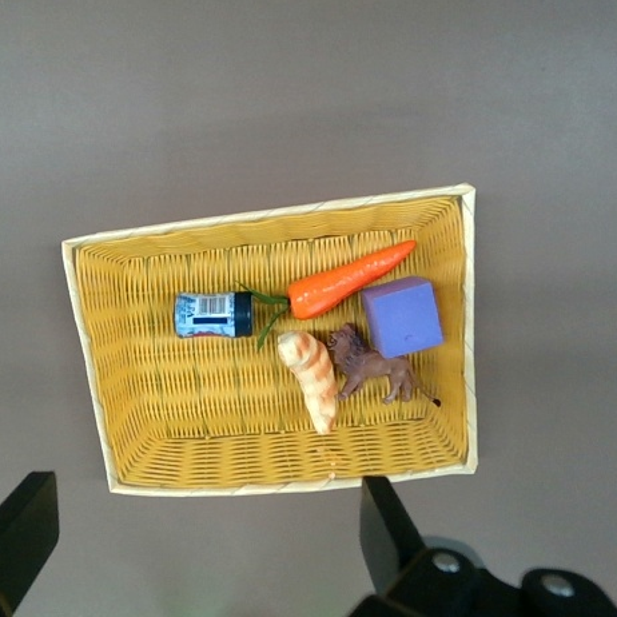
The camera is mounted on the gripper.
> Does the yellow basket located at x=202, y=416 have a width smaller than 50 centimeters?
yes
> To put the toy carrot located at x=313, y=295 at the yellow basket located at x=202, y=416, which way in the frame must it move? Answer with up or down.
down
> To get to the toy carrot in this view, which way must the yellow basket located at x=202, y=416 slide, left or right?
right
